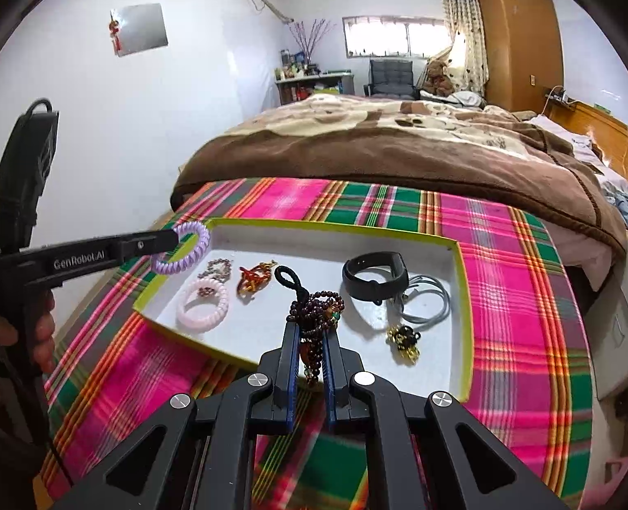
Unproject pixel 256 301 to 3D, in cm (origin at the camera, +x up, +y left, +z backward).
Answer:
(-4.3, 5.3, -22.5)

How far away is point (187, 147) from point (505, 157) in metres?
1.781

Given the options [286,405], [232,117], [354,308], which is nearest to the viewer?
[286,405]

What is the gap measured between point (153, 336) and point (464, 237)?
0.356m

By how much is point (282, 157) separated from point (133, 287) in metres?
0.565

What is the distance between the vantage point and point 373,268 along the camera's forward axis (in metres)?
0.238

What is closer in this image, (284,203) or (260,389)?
(260,389)

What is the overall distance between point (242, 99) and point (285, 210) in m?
2.083

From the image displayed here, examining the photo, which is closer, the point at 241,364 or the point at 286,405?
the point at 286,405

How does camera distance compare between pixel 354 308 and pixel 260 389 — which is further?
pixel 354 308

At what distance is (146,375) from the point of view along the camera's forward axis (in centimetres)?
17.1

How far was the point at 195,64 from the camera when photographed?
1273 millimetres

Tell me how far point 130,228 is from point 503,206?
1.628m

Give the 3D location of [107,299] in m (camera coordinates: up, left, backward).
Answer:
(-0.056, 0.274, -0.247)

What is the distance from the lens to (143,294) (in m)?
0.203

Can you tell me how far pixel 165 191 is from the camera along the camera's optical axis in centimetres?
138.8

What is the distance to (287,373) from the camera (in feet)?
0.252

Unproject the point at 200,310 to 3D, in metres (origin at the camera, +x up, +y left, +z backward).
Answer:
(-0.053, 0.111, -0.223)

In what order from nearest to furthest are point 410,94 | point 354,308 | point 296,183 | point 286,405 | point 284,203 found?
point 286,405 → point 354,308 → point 284,203 → point 296,183 → point 410,94

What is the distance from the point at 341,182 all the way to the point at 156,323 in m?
0.323

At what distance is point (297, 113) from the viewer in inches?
38.38

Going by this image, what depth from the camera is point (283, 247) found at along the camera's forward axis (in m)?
0.275

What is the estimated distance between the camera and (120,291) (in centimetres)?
26.0
